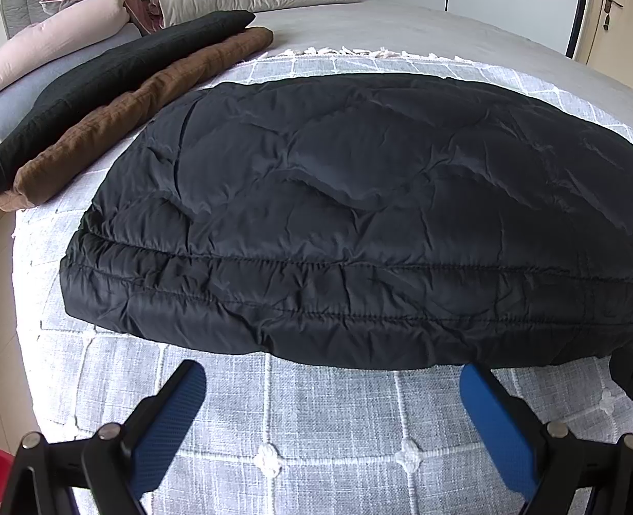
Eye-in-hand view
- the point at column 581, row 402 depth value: 5 in
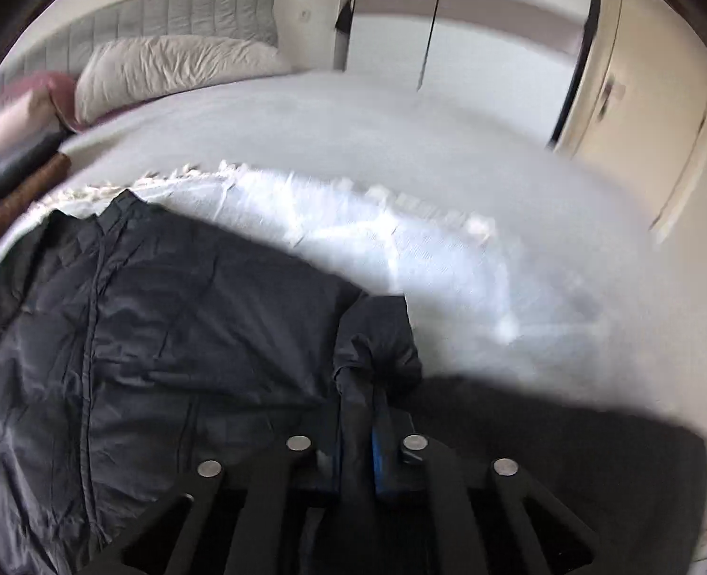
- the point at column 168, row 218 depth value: 8 in
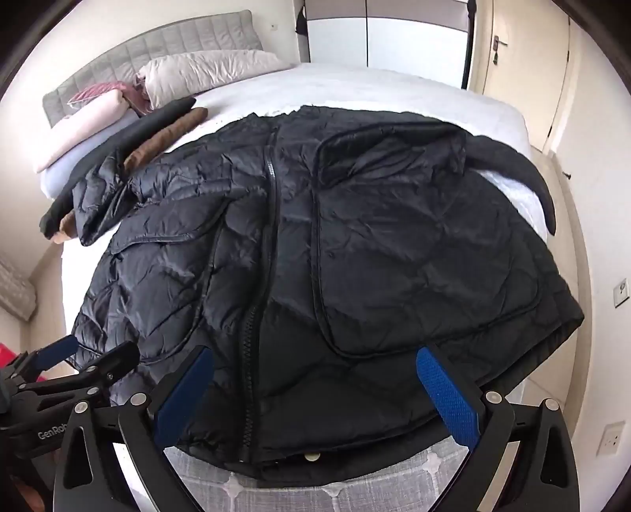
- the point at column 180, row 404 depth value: 3 in
